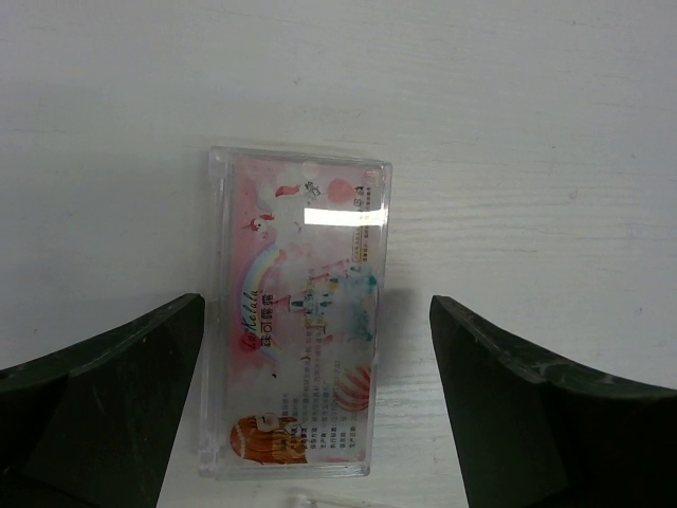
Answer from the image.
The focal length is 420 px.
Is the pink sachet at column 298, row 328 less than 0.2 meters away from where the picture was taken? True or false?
true
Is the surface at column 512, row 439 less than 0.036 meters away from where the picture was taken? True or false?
false
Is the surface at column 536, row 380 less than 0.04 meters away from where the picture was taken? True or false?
false
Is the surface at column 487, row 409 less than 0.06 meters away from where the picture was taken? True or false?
false
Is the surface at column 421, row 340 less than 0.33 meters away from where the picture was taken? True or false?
true
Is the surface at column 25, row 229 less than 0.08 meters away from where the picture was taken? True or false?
false
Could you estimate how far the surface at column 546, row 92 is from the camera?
0.165 meters
